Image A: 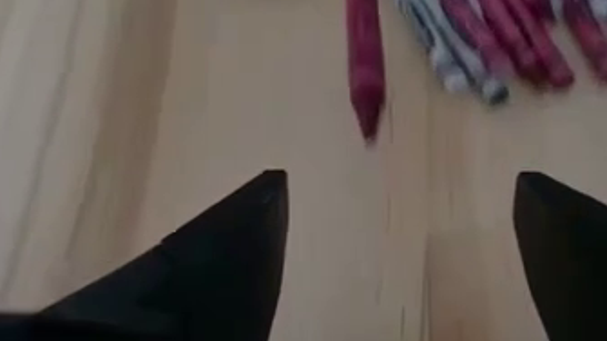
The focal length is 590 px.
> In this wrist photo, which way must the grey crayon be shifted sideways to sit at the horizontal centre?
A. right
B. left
B
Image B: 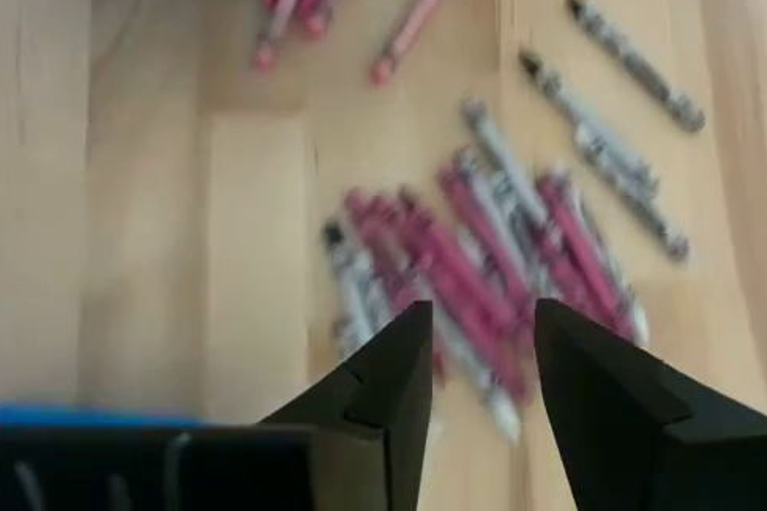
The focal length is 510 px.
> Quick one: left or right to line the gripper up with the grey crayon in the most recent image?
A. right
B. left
A
